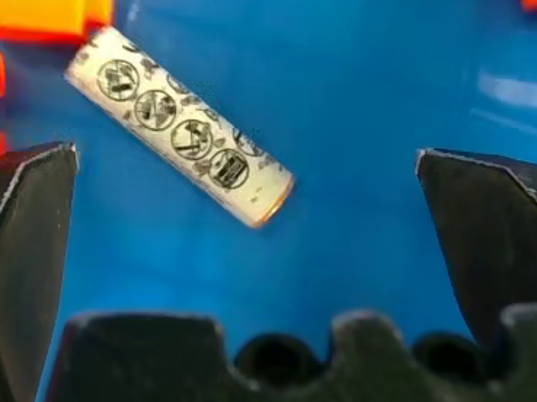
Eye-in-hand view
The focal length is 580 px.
**Question:** Which side of the frame, left or right, holds the battery at pixel (109, 70)?
**Answer:** left

**Question:** To back away from the battery at pixel (109, 70), should the gripper move toward the right or left side of the image?
**Answer:** right

